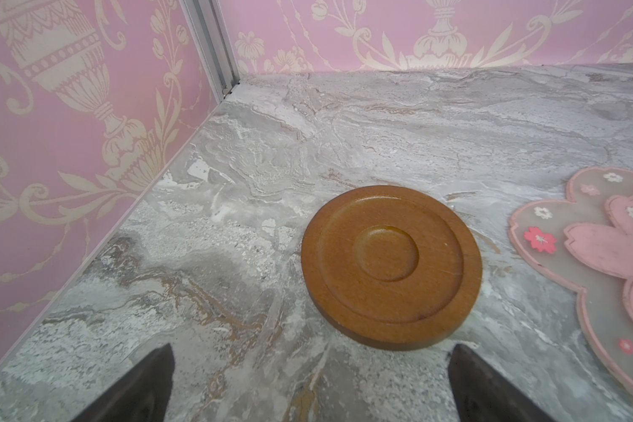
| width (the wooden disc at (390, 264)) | 4.2 in |
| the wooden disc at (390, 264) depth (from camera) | 7.2 in |
